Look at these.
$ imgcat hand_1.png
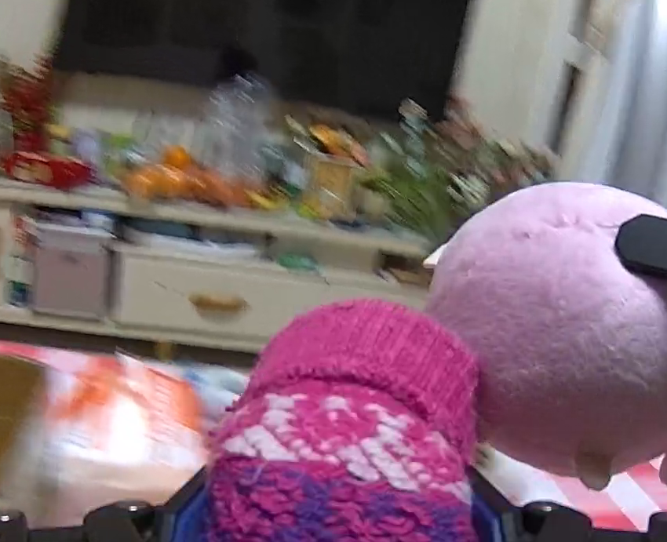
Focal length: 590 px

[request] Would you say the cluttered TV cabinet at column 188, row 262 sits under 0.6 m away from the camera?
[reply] no
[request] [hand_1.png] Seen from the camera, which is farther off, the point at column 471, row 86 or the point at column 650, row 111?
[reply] point at column 471, row 86
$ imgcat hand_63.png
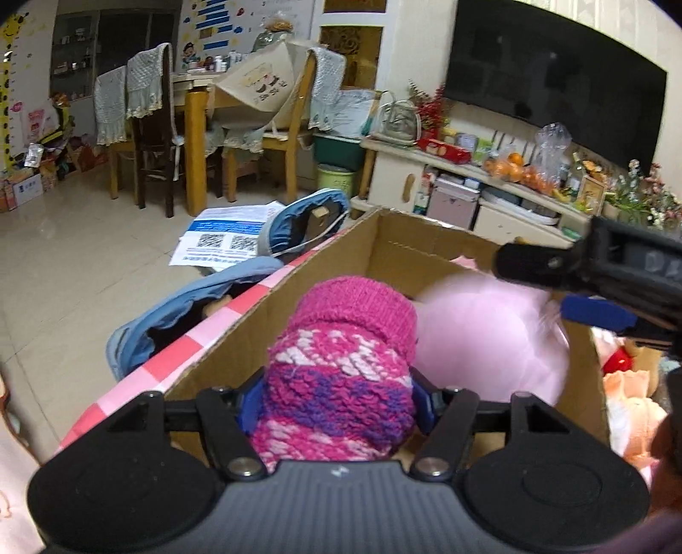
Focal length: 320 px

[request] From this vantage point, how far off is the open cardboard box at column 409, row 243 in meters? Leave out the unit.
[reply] 0.31
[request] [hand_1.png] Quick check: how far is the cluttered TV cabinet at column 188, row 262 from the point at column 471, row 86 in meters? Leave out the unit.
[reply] 0.98
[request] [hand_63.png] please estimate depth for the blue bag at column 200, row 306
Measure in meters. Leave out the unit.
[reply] 0.29
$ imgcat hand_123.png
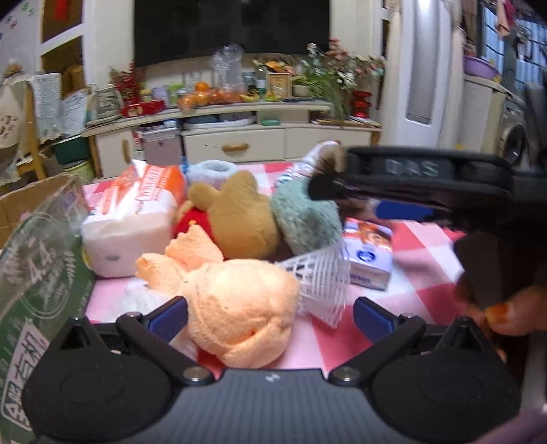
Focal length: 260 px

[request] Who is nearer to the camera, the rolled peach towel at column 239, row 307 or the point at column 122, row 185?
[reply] rolled peach towel at column 239, row 307
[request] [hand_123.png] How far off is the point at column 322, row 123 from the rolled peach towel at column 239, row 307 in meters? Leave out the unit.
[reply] 1.31
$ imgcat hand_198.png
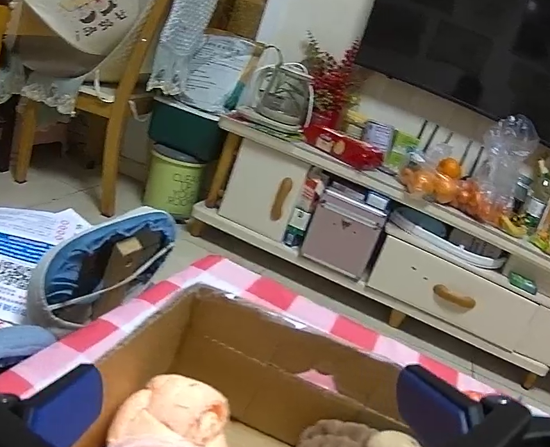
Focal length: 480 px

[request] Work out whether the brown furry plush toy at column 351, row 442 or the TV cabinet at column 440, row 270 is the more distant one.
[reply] TV cabinet
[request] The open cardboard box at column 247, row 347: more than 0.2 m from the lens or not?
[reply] yes
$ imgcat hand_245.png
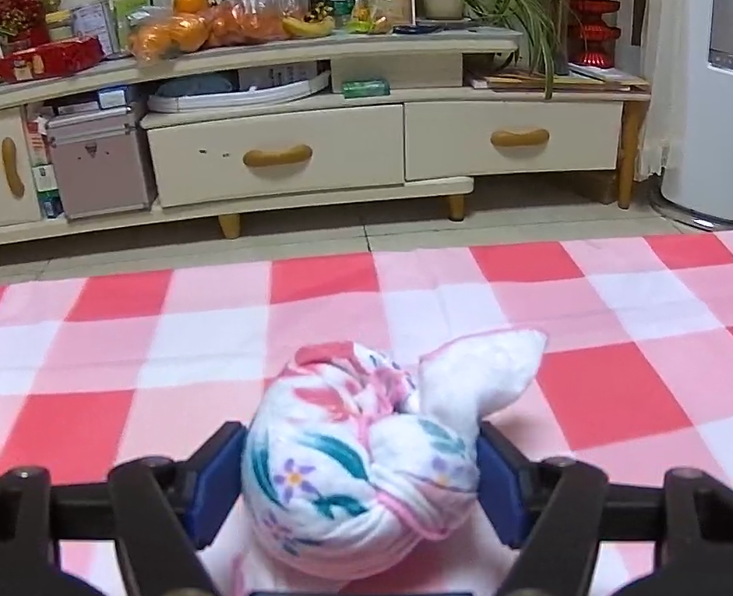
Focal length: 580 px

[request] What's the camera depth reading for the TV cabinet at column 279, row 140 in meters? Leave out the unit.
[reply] 1.10
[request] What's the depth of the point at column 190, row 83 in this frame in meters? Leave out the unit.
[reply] 1.11
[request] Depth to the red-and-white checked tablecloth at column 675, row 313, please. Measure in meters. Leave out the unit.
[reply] 0.24
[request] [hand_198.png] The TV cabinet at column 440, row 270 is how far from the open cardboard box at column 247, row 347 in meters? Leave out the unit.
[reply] 1.12
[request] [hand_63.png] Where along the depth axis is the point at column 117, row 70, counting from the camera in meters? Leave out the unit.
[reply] 0.95
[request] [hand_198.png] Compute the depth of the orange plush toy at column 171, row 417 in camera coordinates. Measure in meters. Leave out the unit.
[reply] 0.24
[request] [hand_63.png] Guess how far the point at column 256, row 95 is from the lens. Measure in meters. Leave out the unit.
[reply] 1.13
